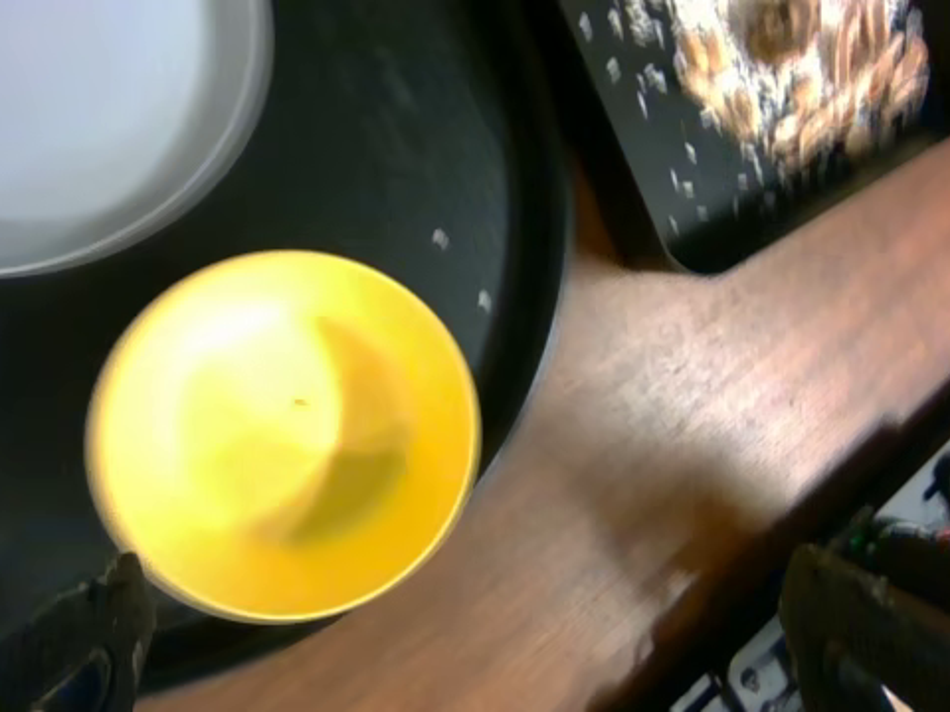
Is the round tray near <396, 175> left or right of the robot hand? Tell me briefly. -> Left, as far as I can tell.
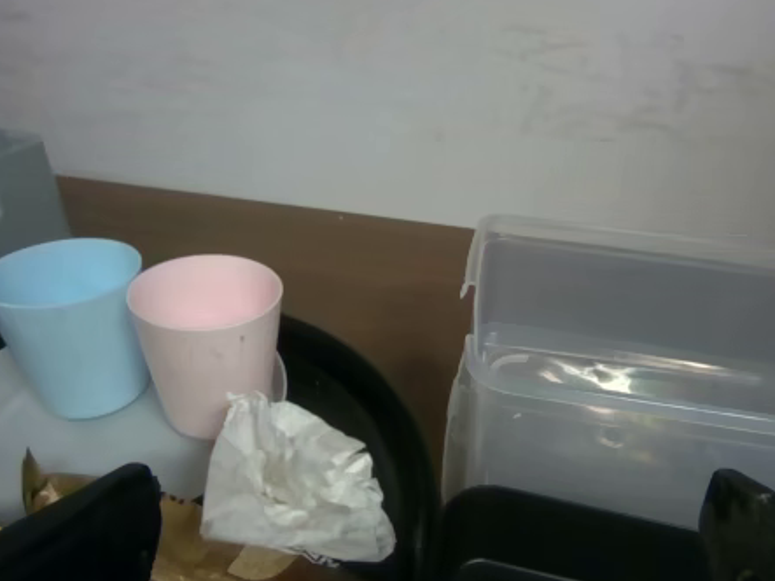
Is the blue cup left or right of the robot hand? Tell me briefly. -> Left, as far as I can tell.
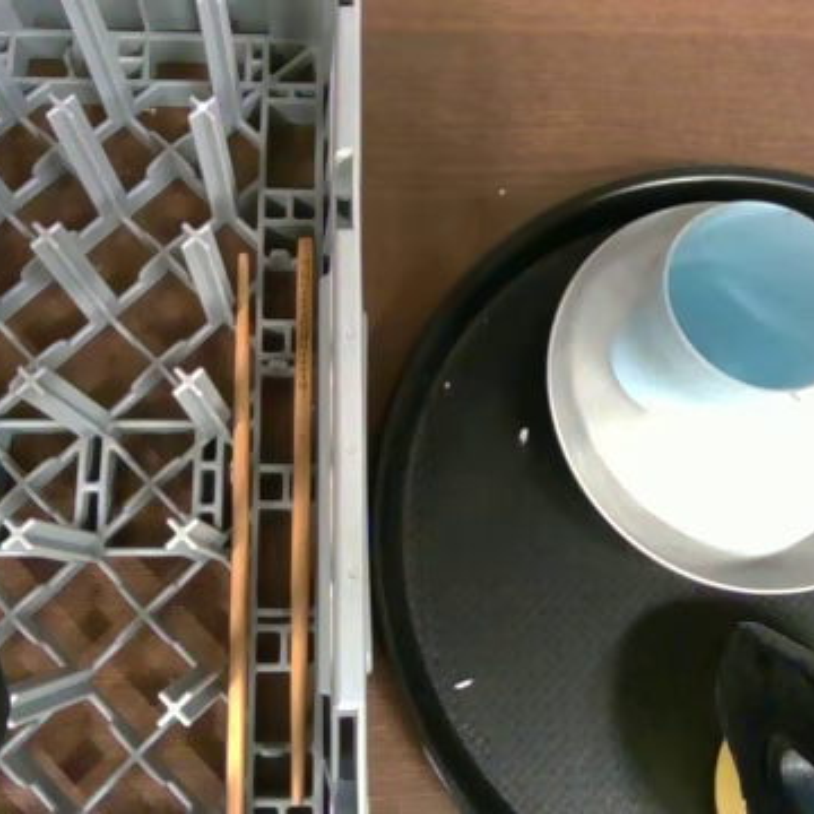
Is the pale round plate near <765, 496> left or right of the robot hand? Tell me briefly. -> Right, as far as I can tell.
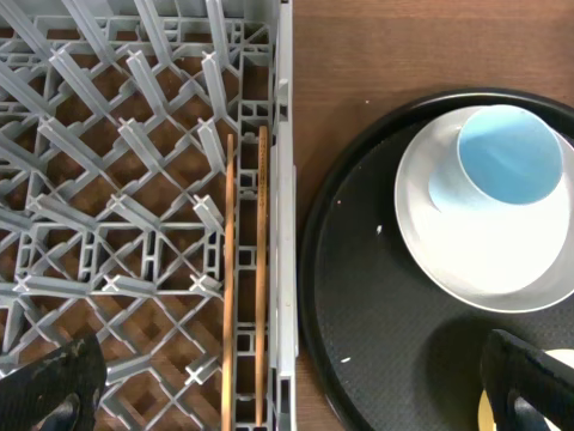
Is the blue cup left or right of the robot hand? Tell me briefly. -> Right, as far as I can tell.
